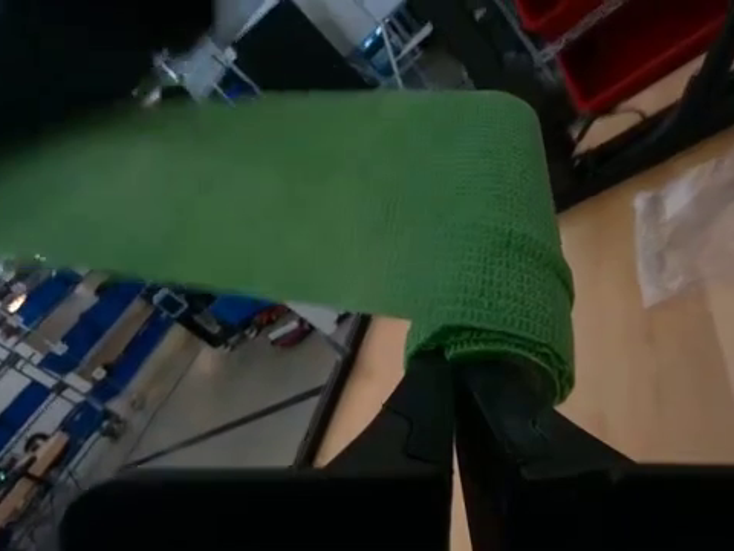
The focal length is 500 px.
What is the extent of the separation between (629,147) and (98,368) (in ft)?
17.983

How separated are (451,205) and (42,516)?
281.7cm

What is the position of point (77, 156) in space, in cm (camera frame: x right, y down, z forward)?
(-9.8, -4.0, 17.6)

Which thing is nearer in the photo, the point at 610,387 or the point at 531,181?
the point at 531,181

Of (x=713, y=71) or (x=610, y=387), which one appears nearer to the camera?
(x=610, y=387)

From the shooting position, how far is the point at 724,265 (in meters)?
0.366

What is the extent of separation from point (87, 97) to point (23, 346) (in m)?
5.596

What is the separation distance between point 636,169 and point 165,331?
216.39 inches

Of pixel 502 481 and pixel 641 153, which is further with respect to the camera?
pixel 641 153

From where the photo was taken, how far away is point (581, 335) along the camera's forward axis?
434 millimetres

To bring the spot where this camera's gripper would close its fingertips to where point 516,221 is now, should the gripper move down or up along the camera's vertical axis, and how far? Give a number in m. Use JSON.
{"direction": "up", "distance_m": 0.033}

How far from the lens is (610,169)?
0.539m

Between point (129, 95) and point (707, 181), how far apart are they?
480 millimetres

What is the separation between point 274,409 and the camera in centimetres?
287.9

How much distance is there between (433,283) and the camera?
10.7cm

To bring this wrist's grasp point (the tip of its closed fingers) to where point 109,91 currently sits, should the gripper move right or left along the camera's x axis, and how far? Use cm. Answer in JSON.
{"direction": "left", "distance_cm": 10.5}

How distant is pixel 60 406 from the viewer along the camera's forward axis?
482.2 cm

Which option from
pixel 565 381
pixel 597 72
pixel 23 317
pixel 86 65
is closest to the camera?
pixel 565 381

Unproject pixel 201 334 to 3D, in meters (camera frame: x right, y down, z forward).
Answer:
(-1.351, 0.486, 4.192)

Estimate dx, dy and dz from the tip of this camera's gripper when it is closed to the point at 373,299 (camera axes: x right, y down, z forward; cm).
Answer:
(-1.8, -1.4, 1.2)

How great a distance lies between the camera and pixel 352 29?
15.199 ft

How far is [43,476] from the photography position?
200.7cm

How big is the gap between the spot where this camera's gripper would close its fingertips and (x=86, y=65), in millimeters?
148

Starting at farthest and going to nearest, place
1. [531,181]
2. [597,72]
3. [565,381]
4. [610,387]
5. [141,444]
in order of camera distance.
[141,444], [597,72], [610,387], [531,181], [565,381]

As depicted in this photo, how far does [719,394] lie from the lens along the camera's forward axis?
306 millimetres

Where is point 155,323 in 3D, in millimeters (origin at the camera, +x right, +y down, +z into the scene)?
(-2208, 508, 5388)

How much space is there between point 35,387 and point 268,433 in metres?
3.234
